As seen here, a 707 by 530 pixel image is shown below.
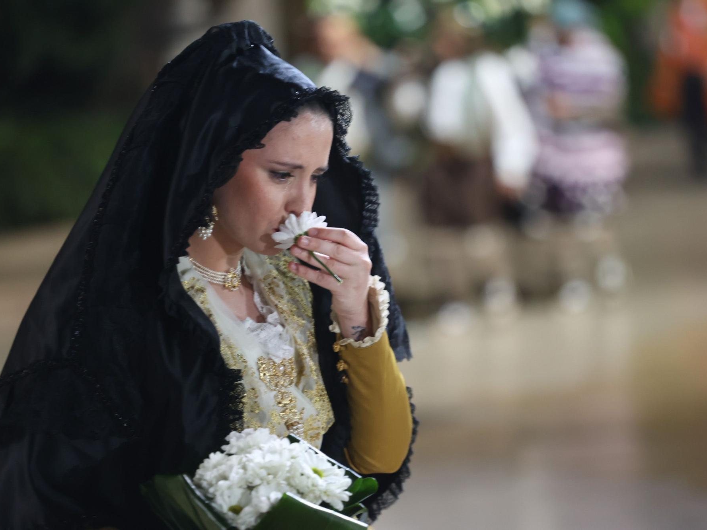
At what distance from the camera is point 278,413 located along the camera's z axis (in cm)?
378

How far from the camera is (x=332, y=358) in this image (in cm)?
406

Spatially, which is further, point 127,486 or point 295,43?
point 295,43

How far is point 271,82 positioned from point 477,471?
6140 millimetres

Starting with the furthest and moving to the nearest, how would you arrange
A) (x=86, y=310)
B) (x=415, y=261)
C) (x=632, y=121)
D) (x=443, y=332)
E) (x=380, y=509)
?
(x=632, y=121), (x=415, y=261), (x=443, y=332), (x=380, y=509), (x=86, y=310)

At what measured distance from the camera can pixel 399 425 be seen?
3967mm

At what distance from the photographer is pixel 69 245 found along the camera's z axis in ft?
11.6

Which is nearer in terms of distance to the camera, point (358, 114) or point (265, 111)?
point (265, 111)

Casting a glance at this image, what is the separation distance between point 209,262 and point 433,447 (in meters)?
6.43

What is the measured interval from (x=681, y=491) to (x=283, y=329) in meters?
5.15

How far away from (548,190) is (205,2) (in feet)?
10.8

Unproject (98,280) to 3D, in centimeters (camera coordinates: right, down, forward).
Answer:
(-42, 3, 346)

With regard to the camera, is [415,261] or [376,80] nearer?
[376,80]

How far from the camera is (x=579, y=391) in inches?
452

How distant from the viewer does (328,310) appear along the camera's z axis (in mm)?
4129

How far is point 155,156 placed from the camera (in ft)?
11.7

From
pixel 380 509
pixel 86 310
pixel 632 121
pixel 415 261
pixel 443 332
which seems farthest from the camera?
pixel 632 121

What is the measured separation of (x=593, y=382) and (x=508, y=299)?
12.6ft

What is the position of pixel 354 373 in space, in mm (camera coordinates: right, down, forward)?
(2, 199, 3838)

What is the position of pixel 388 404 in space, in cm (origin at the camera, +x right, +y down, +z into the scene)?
(7, 26, 389)

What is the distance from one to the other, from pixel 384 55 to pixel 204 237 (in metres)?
15.3

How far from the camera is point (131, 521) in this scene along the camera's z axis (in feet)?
11.9

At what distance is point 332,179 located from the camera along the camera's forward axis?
4.07m
